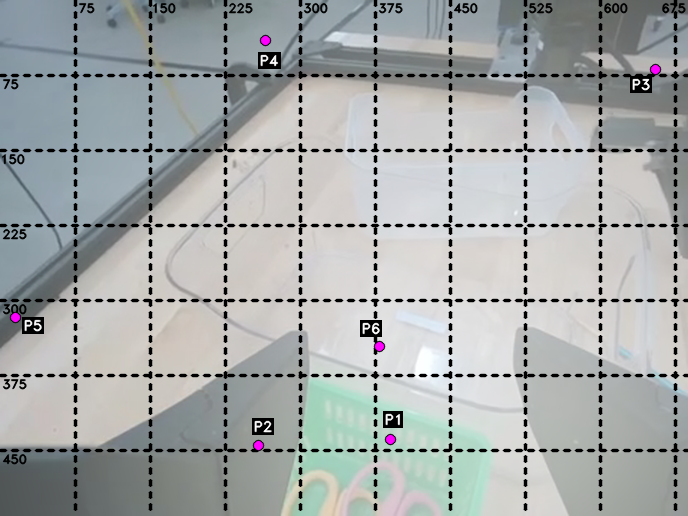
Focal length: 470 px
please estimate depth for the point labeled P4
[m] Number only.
3.348
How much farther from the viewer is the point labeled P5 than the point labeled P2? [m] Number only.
0.306
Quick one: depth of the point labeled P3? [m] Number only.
0.604
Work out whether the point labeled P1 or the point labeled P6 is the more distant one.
point labeled P6
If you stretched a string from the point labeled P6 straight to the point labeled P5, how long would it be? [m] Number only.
0.291
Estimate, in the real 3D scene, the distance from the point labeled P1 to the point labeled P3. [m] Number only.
0.637
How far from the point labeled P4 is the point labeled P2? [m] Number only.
3.678
